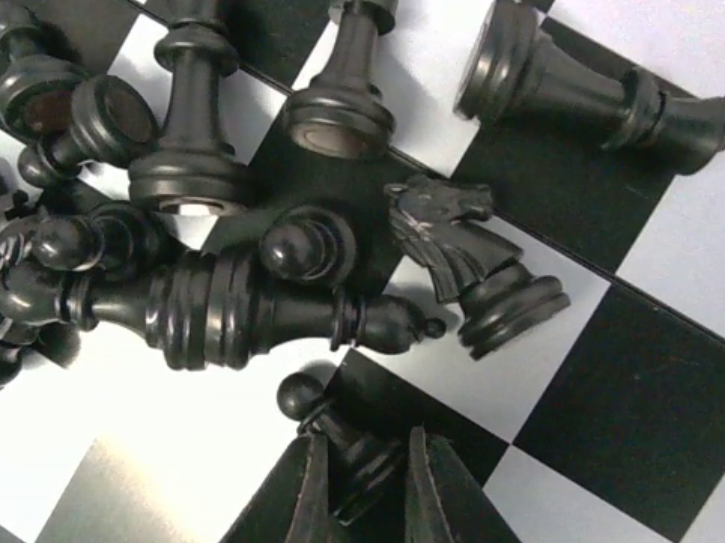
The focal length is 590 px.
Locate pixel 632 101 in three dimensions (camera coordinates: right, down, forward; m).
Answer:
(0.040, -0.025, 0.087)

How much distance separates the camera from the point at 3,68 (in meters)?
0.107

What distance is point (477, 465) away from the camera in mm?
100

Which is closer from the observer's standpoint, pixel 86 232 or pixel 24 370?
pixel 86 232

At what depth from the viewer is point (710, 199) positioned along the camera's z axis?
0.095m

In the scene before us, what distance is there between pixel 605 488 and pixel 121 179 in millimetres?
99

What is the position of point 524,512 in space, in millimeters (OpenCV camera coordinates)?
(27, 40, 99)

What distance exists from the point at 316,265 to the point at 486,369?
3.6 centimetres

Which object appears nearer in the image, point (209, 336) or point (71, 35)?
point (209, 336)

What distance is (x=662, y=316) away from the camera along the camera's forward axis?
0.096m

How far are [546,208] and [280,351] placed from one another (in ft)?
0.168

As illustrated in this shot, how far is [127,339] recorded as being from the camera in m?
0.105

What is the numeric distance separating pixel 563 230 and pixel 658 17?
0.038 meters

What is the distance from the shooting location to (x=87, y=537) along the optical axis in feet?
0.352

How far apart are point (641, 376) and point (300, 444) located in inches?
2.23

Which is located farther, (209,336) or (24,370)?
(24,370)

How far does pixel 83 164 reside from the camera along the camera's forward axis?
0.332ft

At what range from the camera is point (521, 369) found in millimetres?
99

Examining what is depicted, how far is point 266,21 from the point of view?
0.332ft

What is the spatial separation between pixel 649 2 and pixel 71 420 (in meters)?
0.124

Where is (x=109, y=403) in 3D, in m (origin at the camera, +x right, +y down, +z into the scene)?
(-0.046, 0.024, 0.106)
